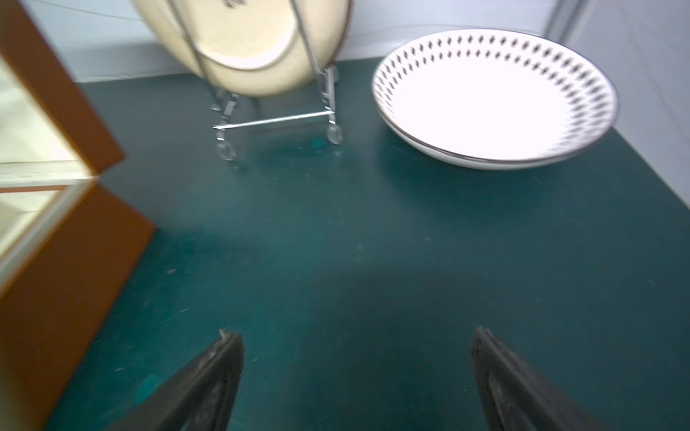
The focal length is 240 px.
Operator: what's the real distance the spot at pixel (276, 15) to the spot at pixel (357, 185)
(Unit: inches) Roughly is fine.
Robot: About 6 inches
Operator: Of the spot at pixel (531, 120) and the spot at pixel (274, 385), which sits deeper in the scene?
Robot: The spot at pixel (531, 120)
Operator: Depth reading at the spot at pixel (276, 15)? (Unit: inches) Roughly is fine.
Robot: About 8 inches
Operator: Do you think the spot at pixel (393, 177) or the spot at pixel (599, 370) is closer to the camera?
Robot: The spot at pixel (599, 370)
